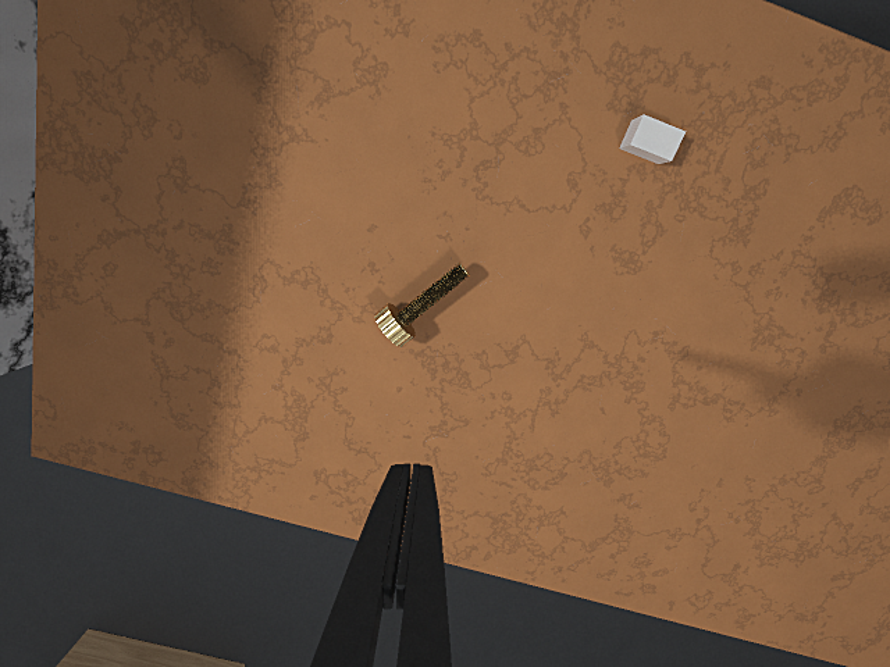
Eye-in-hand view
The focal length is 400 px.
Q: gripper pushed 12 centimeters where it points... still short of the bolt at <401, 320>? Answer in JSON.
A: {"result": true}
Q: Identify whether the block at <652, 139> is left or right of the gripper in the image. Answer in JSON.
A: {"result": "right"}
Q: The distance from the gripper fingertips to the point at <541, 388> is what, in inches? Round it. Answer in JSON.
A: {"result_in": 12}
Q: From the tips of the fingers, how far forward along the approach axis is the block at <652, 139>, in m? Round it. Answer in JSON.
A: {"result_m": 0.24}
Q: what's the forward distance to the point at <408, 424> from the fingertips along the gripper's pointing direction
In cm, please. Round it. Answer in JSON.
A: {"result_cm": 26}
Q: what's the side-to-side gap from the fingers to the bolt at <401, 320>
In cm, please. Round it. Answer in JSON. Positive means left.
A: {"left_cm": 3}
